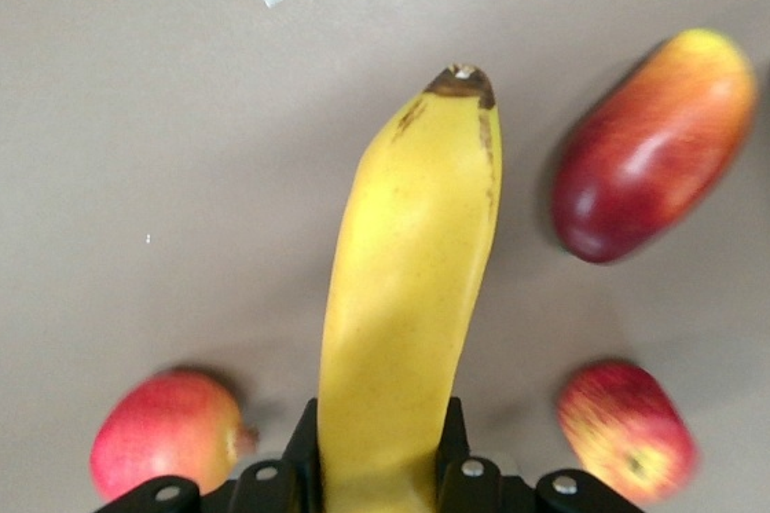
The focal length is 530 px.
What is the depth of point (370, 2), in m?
0.26
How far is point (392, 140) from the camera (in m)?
0.13
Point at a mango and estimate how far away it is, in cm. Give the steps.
Location: (656, 146)
Endpoints: (561, 240), (745, 56)
Size in pixels = sqrt((745 - 561)^2 + (240 - 56)^2) = 260 px
Actual size ≈ 11.7 cm
Distance = focal length * actual size / size in pixels = 530 * 11.7 / 260 = 23.9 cm
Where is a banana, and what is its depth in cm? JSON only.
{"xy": [402, 304], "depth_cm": 12.2}
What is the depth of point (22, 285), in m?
0.31
